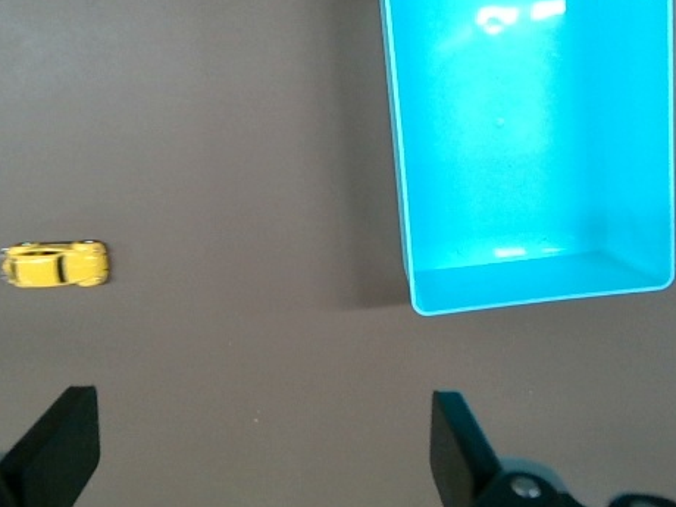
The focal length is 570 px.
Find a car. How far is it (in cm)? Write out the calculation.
Position in the image: (53, 265)
Endpoints: (2, 266), (109, 263)
Size in the image = √((109 - 2)² + (266 - 263)²) = 107 px
Real size ≈ 11.5 cm
Depth = focal length × real size / size in the image = 570 × 11.5 / 107 = 61.3 cm
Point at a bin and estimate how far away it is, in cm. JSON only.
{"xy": [523, 119], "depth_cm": 59.0}
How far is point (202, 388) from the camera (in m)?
0.638
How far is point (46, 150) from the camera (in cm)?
59.6
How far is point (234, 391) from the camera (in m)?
0.638
